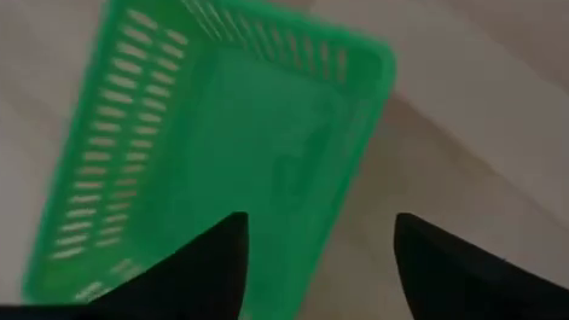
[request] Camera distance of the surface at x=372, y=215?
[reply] approximately 19.6 cm
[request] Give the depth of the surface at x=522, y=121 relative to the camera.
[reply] approximately 18.0 cm
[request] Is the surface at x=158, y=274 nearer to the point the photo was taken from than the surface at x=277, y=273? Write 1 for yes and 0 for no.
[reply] 1
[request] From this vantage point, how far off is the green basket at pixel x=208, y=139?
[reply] approximately 20.9 cm
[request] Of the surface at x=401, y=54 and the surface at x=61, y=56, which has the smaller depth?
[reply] the surface at x=401, y=54
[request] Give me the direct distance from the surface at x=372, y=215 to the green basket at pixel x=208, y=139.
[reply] approximately 9.4 cm
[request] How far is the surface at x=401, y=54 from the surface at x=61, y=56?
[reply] approximately 18.9 cm
